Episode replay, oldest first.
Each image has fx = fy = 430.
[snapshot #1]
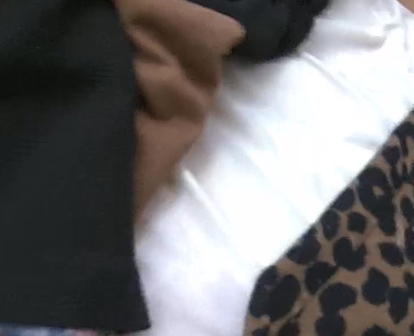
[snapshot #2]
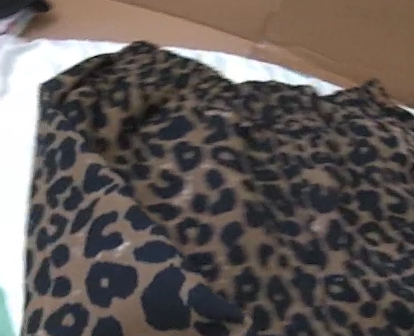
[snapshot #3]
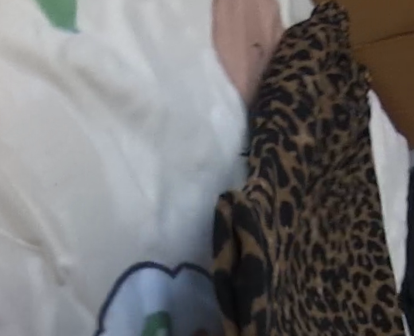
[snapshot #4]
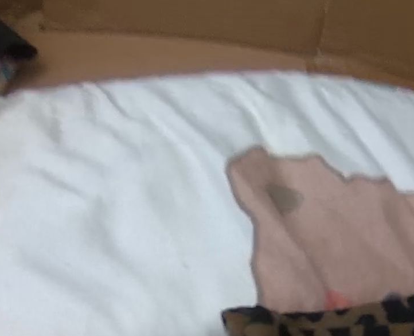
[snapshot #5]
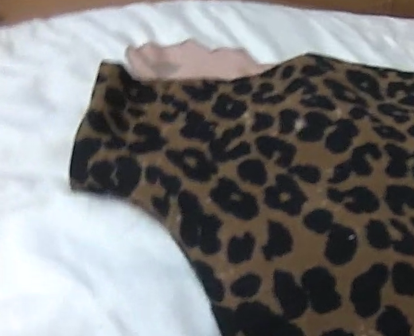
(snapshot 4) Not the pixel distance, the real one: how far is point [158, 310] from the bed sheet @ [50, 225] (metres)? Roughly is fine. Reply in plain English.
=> Roughly 0.08 m.
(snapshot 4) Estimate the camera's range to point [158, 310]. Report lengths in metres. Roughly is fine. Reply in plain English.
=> Somewhere near 0.18 m.
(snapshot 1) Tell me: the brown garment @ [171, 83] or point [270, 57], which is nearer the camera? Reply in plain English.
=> The closer one is the brown garment @ [171, 83].
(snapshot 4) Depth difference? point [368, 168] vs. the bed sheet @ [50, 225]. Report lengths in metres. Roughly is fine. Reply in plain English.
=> 0.04 m behind.
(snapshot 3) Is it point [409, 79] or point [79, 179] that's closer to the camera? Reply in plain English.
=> Point [79, 179] is closest.
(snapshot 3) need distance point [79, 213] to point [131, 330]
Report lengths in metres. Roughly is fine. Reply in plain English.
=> I'd say 0.07 m.
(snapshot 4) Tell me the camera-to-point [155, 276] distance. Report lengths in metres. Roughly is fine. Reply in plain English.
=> It's roughly 0.19 m from the lens.
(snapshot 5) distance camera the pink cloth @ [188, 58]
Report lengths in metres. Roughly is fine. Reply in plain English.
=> 0.33 m, roughly.
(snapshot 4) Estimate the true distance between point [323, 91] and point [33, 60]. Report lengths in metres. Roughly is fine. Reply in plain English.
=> I get 0.29 m.
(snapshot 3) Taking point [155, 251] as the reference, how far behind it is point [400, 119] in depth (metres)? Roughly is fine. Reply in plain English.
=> Just about 0.47 m.
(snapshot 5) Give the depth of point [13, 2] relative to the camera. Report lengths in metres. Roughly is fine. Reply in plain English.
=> Roughly 0.51 m from the viewpoint.
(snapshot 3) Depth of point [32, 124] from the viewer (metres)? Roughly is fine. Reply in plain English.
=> I'd estimate 0.18 m.
